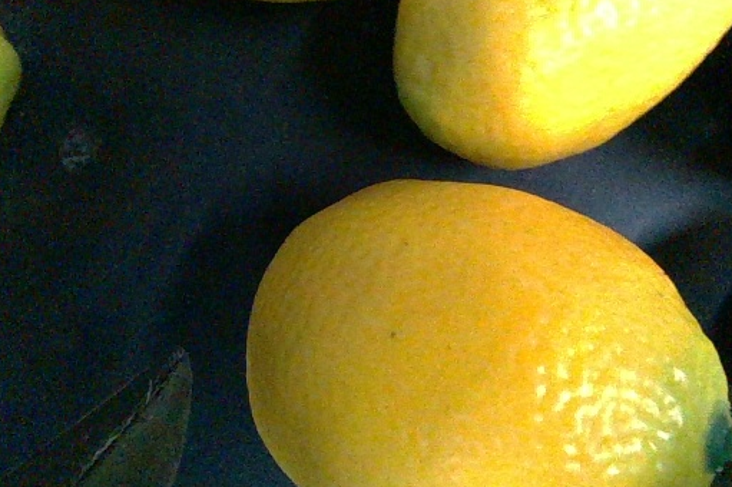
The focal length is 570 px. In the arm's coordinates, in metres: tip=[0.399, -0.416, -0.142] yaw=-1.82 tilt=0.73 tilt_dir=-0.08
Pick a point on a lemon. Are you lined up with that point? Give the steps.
Lemon: pixel (477, 374)
Going straight down, the gripper lands at: (422, 372)
Offset right in the picture ≈ 0.009 m
Offset up in the picture ≈ 0.000 m
Picture right, in the arm's axes = (cos(yaw), sin(yaw)) = (cos(-1.82), sin(-1.82)) = (-0.247, -0.969)
Picture up, in the arm's axes = (-sin(yaw), cos(yaw)) = (0.969, -0.247)
Move = offset right × picture right + offset up × picture up = 0.009 × (-0.247, -0.969) + 0.000 × (0.969, -0.247) = (-0.002, -0.009) m
Target = tip + move = (0.399, -0.416) + (-0.002, -0.009) = (0.397, -0.425) m
Distance to move = √((-0.002)² + (-0.009)²) = 0.009 m
Lined up (within 0.02 m)? 0.009 < 0.02, so yes
